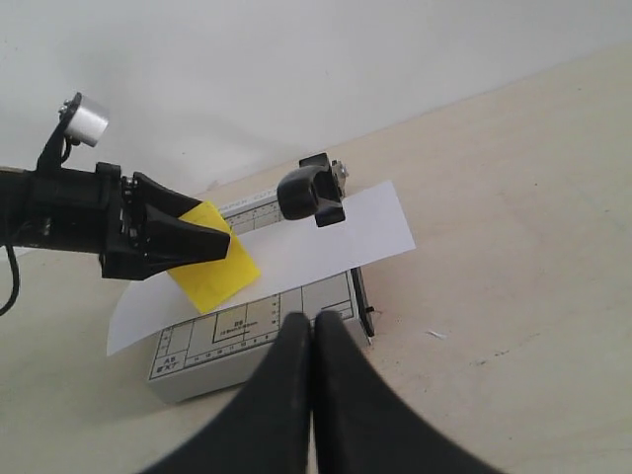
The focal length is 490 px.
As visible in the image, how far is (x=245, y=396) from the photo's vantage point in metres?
0.08

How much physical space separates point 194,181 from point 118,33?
217 millimetres

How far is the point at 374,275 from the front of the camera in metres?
0.44

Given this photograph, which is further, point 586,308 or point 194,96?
point 194,96

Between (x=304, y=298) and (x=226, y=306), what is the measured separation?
0.245ft

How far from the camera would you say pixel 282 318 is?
0.39 metres

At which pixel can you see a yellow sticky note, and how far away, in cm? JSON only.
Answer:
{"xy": [212, 268], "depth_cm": 40.8}

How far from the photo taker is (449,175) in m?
0.52

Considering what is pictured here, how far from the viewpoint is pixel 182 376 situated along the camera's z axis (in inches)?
15.13

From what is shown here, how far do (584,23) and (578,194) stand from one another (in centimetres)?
27.6

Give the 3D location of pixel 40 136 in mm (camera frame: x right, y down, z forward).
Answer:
(-367, -107, 660)

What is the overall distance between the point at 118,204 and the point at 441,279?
10.28 inches

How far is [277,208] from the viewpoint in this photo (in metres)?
0.52

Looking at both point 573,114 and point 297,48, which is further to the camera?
point 297,48

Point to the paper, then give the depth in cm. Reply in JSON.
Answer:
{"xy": [336, 238], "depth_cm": 44.2}

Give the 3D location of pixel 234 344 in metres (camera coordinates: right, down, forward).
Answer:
(-0.063, 0.100, 0.383)

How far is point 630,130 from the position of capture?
0.47m

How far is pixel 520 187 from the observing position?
1.520 ft

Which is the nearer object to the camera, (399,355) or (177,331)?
(399,355)
